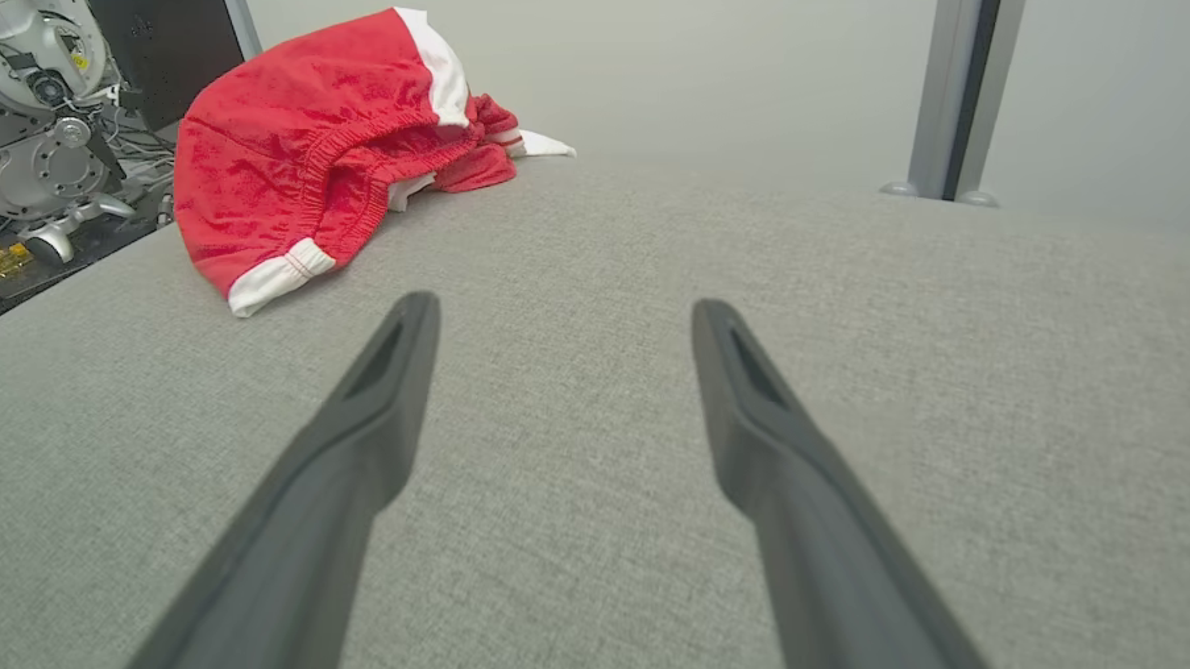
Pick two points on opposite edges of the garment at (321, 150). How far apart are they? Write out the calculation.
Physical span ≈ 20.7 cm
Endpoints: (178, 223), (464, 79)
Span in pixels = √((464 - 178)² + (223 - 79)²) = 320 px
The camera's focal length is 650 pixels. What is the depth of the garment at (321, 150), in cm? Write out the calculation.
Depth = focal length × physical span / span in pixels = 650 × 20.7 / 320 = 42.0 cm
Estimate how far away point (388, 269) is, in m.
0.357
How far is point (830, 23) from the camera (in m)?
0.608
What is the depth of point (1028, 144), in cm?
57.1
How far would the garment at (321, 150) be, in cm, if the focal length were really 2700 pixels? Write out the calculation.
Depth = focal length × physical span / span in pixels = 2700 × 20.7 / 320 = 174.7 cm
